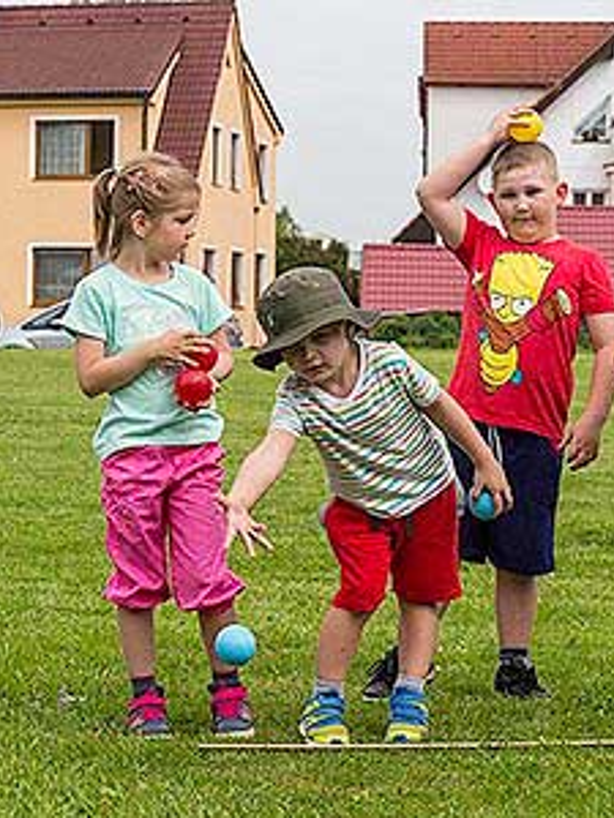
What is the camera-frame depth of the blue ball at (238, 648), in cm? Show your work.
Edges: (213, 646), (257, 646)
True size parallel to the image plane ≈ 12.0 cm
Size in pixels = 257 - 213 = 44 px
Focal length ≈ 2220 px
Depth = focal length × true size / size in pixels = 2220 × 12.0 / 44 = 605.5 cm
